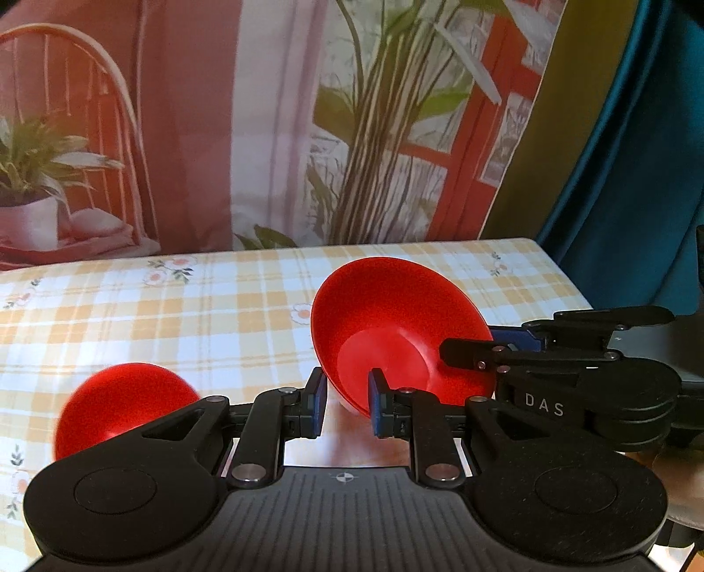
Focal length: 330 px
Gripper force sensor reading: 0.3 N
1. Could you check which is nearer to the camera, the printed backdrop @ column 264, row 132 or the large red bowl @ column 396, row 335?
The large red bowl is closer.
2. Checking: how far is the printed backdrop @ column 264, row 132 from the large red bowl @ column 396, row 335?
~25.5 cm
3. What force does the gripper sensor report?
The gripper sensor reports a force of 0.3 N.
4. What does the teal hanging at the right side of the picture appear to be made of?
It appears to be made of fabric.
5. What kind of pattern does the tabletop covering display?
Checks with flowers
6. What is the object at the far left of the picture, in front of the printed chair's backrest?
A potted plant
7. What's the distance to the smaller red bowl @ column 123, row 401 from the camera position?
I'd estimate 17.0 cm.
